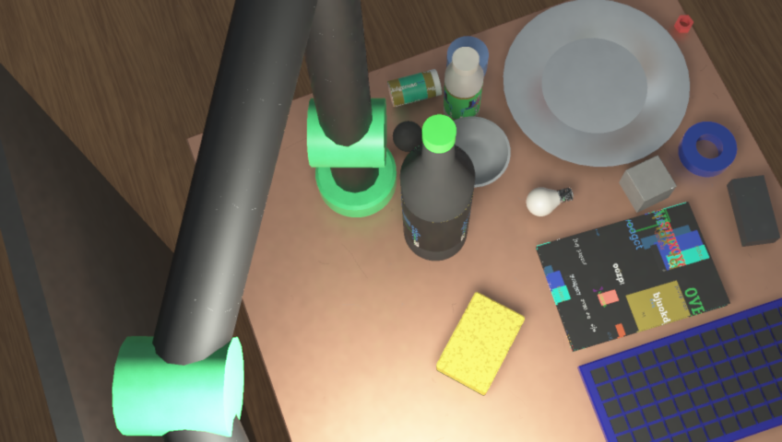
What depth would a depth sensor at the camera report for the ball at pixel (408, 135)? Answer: 113.5 cm.
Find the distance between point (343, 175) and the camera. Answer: 106.6 cm.
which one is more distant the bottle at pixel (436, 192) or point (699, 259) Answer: Point (699, 259).
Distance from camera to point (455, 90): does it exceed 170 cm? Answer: Nope.
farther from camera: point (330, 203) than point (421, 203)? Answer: Yep.
